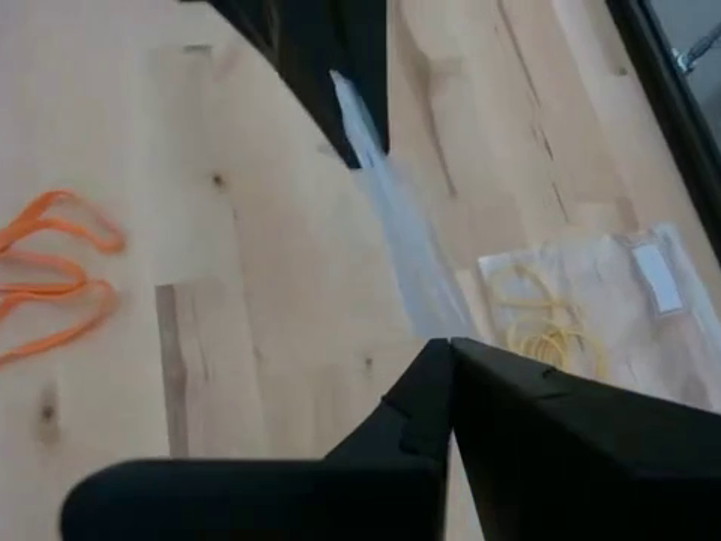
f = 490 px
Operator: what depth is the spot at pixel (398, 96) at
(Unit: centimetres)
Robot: 32.3 centimetres.
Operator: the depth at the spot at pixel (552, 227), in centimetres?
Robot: 30.6 centimetres.
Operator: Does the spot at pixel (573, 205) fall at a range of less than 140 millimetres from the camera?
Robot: No.
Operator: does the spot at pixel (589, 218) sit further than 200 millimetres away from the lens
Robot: Yes.
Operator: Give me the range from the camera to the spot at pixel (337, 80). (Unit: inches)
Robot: 4.6 inches.
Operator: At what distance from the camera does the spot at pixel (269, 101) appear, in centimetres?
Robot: 30.8 centimetres.
